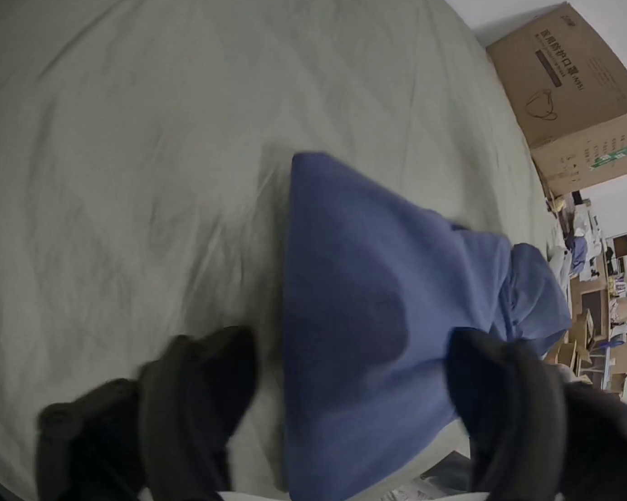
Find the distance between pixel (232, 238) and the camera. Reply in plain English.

Roughly 11.5 cm.

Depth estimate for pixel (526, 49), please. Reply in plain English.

It's roughly 55.1 cm from the lens.

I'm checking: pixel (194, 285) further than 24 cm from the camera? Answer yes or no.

no

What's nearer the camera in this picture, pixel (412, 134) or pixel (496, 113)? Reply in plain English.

pixel (412, 134)

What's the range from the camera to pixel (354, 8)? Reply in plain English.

Looks like 19.8 cm.

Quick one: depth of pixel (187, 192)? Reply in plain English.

10.6 cm, roughly.

